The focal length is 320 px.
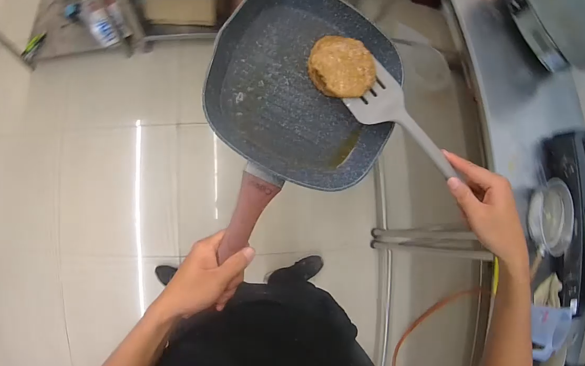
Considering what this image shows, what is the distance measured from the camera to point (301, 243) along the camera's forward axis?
4.957 ft

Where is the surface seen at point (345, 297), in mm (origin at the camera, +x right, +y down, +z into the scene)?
(282, 573, 1546)

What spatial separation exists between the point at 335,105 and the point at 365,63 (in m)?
0.076

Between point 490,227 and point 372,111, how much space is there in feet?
0.666

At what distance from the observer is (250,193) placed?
0.379m

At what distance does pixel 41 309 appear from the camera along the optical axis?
1139mm

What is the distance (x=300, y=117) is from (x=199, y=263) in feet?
0.727

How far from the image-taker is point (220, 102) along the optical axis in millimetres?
376

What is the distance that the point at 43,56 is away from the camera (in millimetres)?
1329

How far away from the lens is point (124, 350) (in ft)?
0.999

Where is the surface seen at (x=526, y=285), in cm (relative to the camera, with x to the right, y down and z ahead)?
(27.5, 11.6, 28.6)

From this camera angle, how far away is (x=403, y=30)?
1.791 metres

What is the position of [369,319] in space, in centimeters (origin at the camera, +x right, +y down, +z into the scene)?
(42.6, 70.6, 156.1)

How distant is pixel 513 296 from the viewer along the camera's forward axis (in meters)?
0.289

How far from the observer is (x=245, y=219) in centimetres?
37.8

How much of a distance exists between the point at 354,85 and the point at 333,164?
111 millimetres
